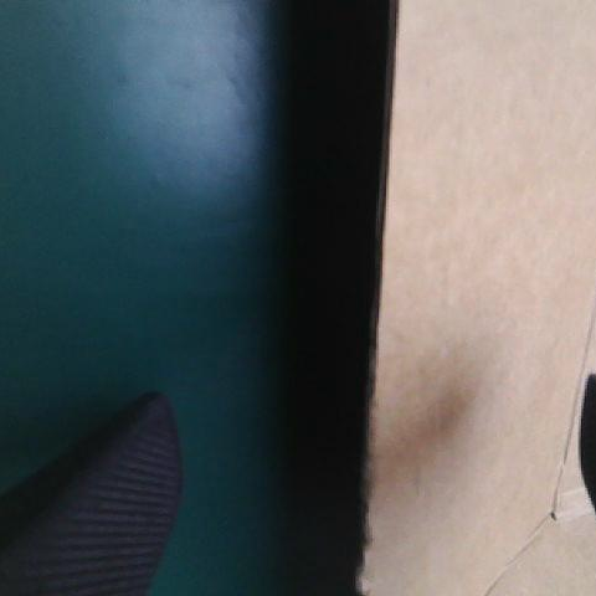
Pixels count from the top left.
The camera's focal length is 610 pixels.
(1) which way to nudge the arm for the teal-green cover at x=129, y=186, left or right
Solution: left
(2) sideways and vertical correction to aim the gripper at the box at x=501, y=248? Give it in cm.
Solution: right 2.5; up 3.2
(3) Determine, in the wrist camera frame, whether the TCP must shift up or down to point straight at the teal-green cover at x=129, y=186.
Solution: up
